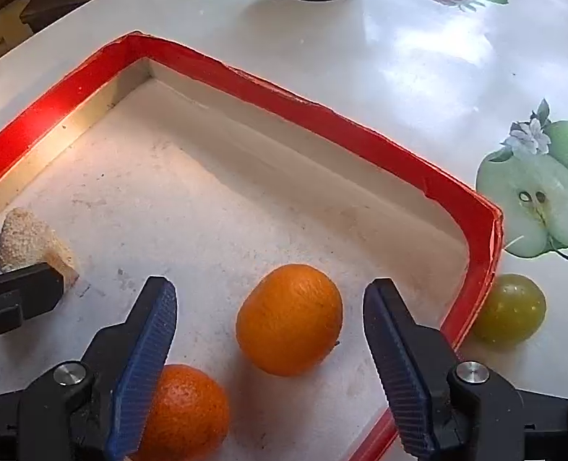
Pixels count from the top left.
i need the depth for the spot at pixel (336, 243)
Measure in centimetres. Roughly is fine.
17 centimetres.

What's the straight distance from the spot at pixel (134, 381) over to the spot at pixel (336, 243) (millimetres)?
102 millimetres.

